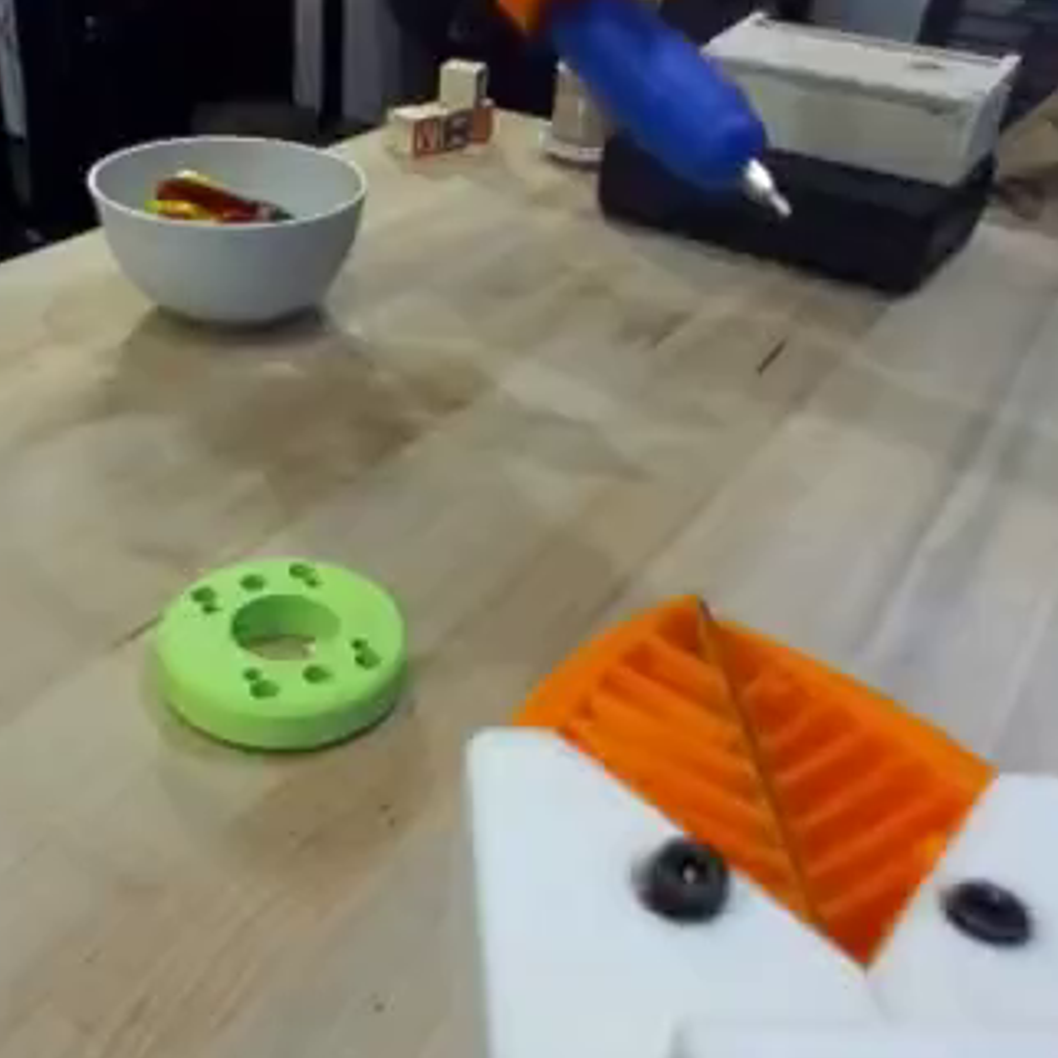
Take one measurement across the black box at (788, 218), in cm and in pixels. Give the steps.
Real size ≈ 25.4 cm
Endpoints: (598, 208), (975, 228)
Apparent size = √((975 − 598)² + (228 − 208)²) = 378 px
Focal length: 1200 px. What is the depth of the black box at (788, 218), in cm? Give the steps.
Depth = focal length × real size / apparent size = 1200 × 25.4 / 378 = 80.6 cm
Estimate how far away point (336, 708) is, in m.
0.397
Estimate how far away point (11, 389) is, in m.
0.601
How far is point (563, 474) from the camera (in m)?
0.562
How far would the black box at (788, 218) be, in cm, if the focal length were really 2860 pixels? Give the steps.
Depth = focal length × real size / apparent size = 2860 × 25.4 / 378 = 192.2 cm
